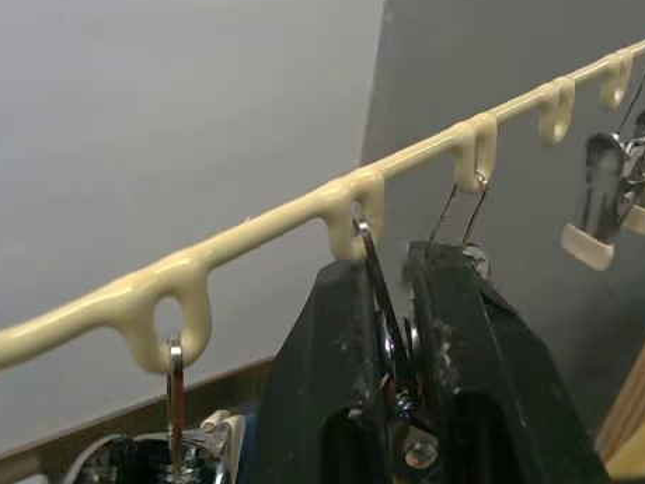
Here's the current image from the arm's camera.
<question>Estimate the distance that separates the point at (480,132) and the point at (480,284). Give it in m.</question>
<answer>Around 0.060 meters.</answer>
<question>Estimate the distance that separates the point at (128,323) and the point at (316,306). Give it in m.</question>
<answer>Around 0.029 meters.</answer>
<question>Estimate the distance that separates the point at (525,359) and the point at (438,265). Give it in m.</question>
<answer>Around 0.022 meters.</answer>
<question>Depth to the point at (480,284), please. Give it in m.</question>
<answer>Depth: 0.083 meters.</answer>
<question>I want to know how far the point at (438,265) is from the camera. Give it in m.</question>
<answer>0.087 meters or so.</answer>
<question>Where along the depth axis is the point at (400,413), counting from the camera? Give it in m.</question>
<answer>Depth: 0.086 meters.</answer>
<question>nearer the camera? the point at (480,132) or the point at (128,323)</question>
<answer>The closer one is the point at (128,323).</answer>
